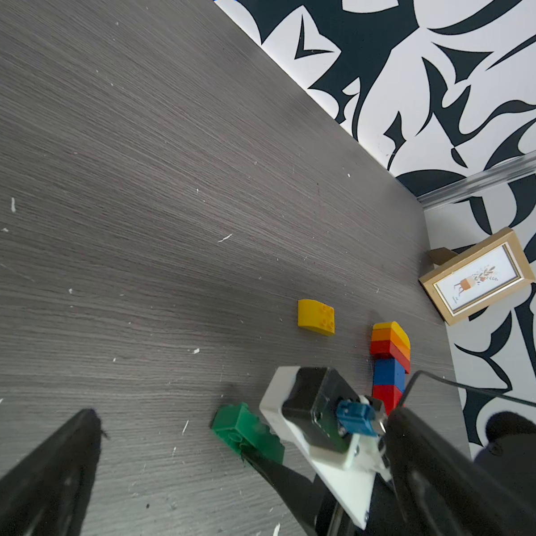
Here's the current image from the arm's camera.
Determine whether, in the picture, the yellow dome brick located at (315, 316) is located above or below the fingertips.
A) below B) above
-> B)
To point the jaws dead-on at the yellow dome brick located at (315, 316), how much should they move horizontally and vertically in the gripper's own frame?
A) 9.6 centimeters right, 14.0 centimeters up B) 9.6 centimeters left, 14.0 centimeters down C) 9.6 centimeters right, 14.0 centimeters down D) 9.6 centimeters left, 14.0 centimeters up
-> C)
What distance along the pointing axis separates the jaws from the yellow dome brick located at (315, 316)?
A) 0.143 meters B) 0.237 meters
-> B)
